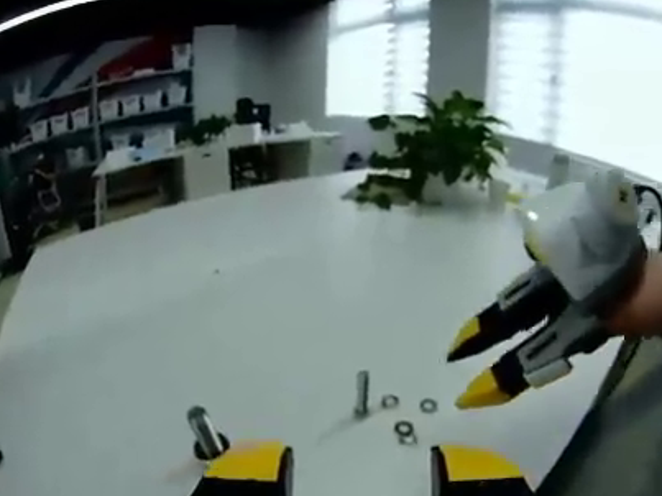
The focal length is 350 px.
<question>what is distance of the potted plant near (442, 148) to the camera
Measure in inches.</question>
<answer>34.8 in.</answer>
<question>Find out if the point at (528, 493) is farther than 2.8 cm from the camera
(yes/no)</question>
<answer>Yes.</answer>
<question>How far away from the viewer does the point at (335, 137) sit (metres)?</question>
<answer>3.357 m.</answer>
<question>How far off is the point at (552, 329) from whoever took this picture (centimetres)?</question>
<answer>19.6 cm.</answer>
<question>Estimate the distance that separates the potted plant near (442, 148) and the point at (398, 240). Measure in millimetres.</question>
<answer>322 mm.</answer>
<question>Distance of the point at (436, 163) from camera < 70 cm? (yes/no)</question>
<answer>No.</answer>
